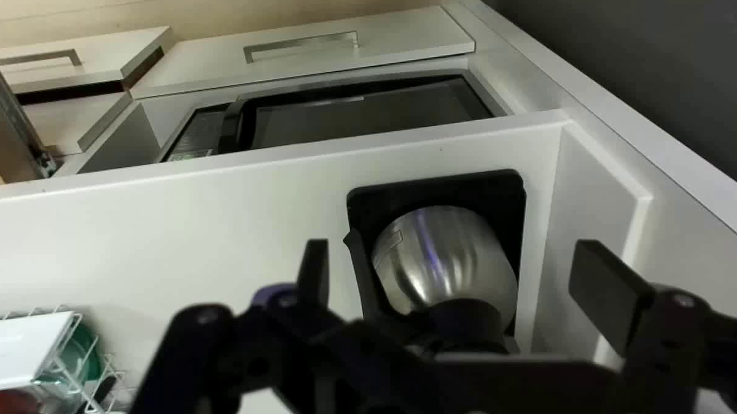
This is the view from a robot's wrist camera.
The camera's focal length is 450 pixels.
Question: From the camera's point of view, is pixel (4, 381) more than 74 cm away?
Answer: no

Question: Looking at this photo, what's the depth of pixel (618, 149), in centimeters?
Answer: 44.6 cm

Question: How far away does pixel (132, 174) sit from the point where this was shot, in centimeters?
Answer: 54.1 cm

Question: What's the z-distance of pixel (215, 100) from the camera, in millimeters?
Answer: 961 mm

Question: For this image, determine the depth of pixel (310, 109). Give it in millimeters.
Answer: 848 mm

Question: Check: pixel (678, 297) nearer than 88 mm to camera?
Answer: no

